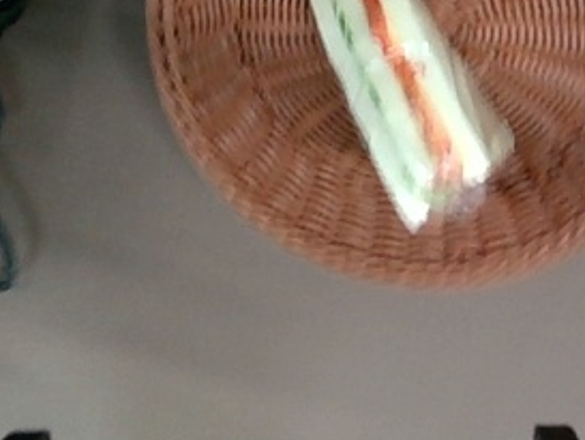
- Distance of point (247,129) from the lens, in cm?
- The camera is 47.6 cm from point (247,129).
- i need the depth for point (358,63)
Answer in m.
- Maybe 0.410 m.
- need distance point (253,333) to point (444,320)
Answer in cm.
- 12.9 cm
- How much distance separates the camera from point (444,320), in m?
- Roughly 0.556 m from the viewpoint.
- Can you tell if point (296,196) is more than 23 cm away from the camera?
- yes
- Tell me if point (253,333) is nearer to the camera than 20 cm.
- no
